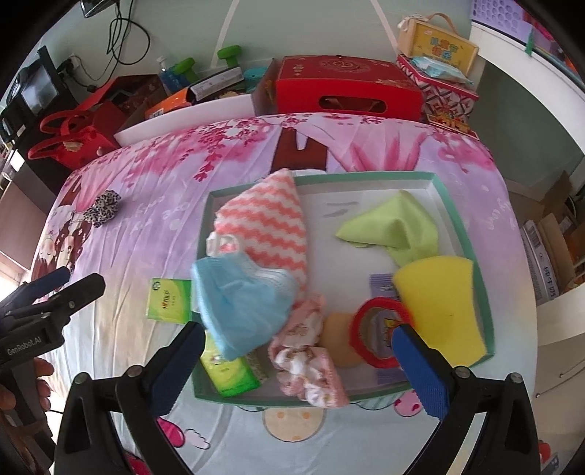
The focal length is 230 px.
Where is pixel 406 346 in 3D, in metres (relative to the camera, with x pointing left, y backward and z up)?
(-0.050, -0.088, -0.041)

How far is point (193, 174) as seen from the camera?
0.31 meters

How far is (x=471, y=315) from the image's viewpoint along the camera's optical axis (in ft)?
0.44

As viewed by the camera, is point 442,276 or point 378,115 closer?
point 442,276

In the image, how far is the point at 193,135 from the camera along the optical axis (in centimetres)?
36.2

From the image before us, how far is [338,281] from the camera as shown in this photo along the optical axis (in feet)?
0.72

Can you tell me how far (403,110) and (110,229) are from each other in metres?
0.63

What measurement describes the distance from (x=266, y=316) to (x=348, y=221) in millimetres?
130

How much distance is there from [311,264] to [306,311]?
7.2 cm

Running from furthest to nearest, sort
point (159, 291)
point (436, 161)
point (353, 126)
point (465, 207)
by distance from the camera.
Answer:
point (353, 126), point (436, 161), point (465, 207), point (159, 291)

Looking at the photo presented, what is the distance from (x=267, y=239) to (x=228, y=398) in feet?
0.50

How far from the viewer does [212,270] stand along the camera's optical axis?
0.537 feet

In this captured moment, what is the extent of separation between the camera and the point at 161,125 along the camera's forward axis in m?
0.39

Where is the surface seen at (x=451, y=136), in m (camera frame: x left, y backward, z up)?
(-0.306, -0.316, 0.238)

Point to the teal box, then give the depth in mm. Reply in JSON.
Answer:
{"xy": [446, 204], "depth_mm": 227}

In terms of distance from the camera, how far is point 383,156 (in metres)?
0.29

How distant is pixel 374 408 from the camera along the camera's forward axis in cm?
16.6

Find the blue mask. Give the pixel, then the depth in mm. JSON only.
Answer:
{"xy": [237, 299], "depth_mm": 157}

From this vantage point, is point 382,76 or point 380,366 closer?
point 380,366
